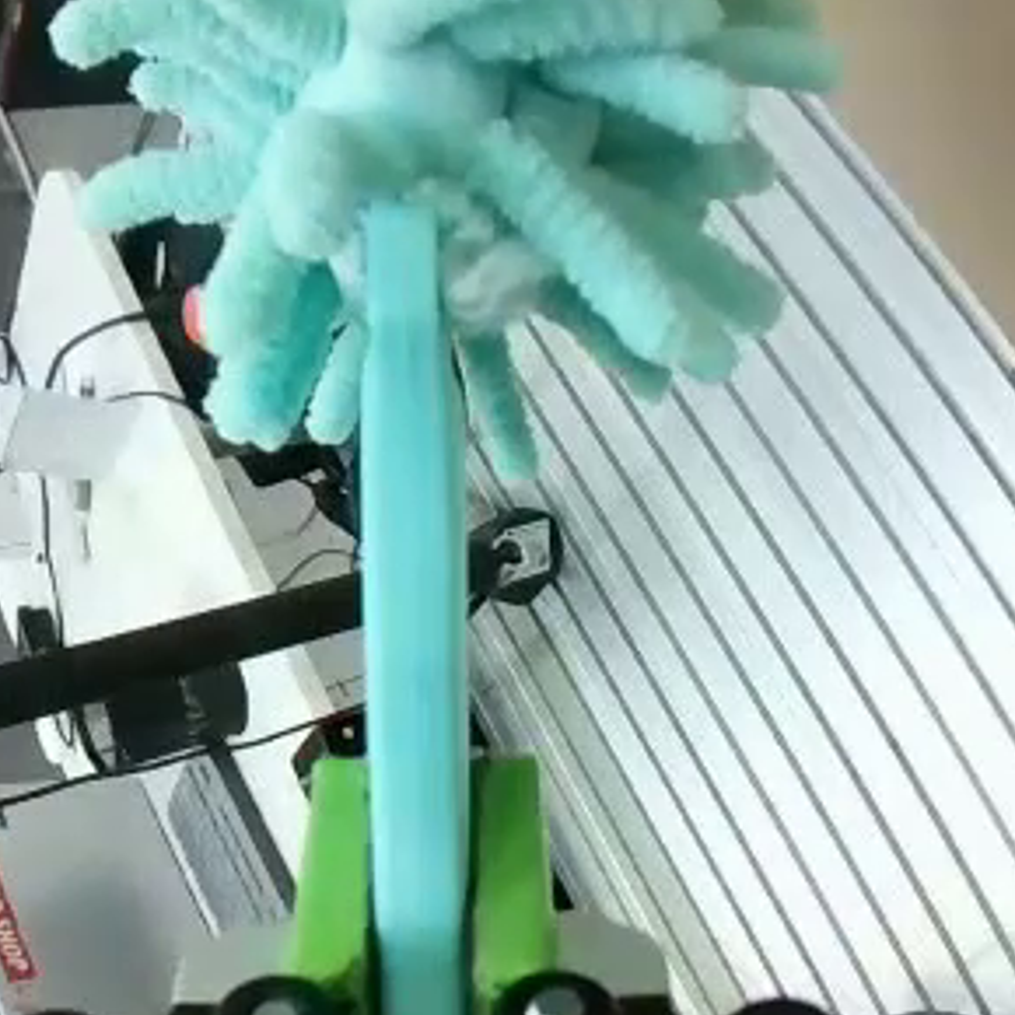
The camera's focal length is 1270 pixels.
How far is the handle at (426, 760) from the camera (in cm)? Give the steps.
True span ≈ 1.0 cm
Edge pixels: (369, 762), (470, 760)
Apparent span = √((470 - 369)² + (762 - 760)²) = 101 px
Depth = focal length · true span / apparent span = 1270 · 1.0 / 101 = 12.6 cm
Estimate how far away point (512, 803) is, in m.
0.137
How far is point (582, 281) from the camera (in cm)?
11.5
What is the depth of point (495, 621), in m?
0.749
